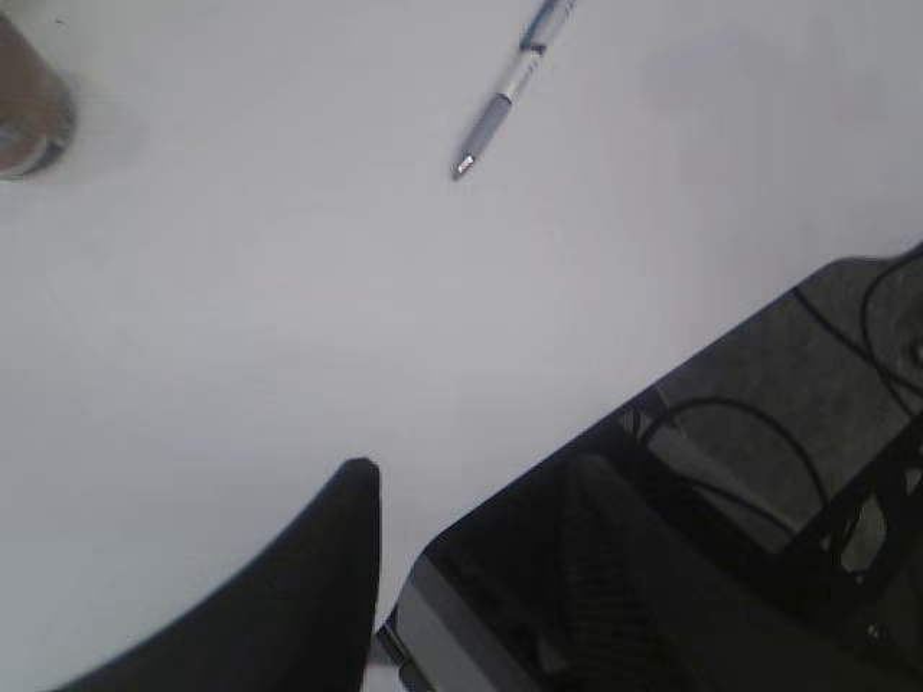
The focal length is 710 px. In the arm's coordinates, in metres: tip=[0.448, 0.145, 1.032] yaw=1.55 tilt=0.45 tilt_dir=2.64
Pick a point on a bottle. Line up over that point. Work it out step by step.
Bottle: pixel (36, 116)
Where the gripper would land: (359, 391)
Gap right in the image ≈ -0.150 m
Gap up in the image ≈ 0.129 m
Image right, in the arm's axes = (cos(yaw), sin(yaw)) = (cos(1.55), sin(1.55)) = (0.021, 1.000)
Image up, in the arm's axes = (-sin(yaw), cos(yaw)) = (-1.000, 0.021)
Move = gap right × image right + gap up × image up = -0.150 × (0.021, 1.000) + 0.129 × (-1.000, 0.021) = (-0.132, -0.147) m
New position = tip + move = (0.448, 0.145) + (-0.132, -0.147) = (0.316, -0.002) m
Distance to move = √((-0.132)² + (-0.147)²) = 0.198 m
Lined up already (within 0.02 m)? 0.198 ≥ 0.02, so no
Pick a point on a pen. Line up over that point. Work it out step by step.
Pen: pixel (534, 54)
Where the gripper would land: (359, 391)
Gap right in the image ≈ 0.098 m
Gap up in the image ≈ 0.195 m
Image right, in the arm's axes = (cos(yaw), sin(yaw)) = (cos(1.55), sin(1.55)) = (0.021, 1.000)
Image up, in the arm's axes = (-sin(yaw), cos(yaw)) = (-1.000, 0.021)
Move = gap right × image right + gap up × image up = 0.098 × (0.021, 1.000) + 0.195 × (-1.000, 0.021) = (-0.193, 0.102) m
New position = tip + move = (0.448, 0.145) + (-0.193, 0.102) = (0.255, 0.247) m
Distance to move = √((-0.193)² + 0.102²) = 0.218 m
Lined up already (within 0.02 m)? 0.218 ≥ 0.02, so no
